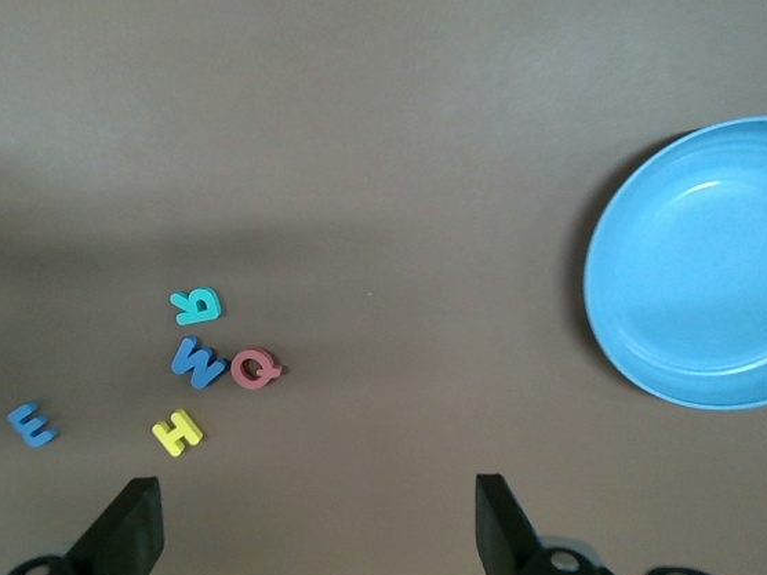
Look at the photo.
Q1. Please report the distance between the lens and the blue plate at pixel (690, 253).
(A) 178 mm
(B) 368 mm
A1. (B) 368 mm

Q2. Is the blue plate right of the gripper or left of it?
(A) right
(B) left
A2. (A) right

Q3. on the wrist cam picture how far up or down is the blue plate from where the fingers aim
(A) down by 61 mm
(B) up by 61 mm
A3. (B) up by 61 mm

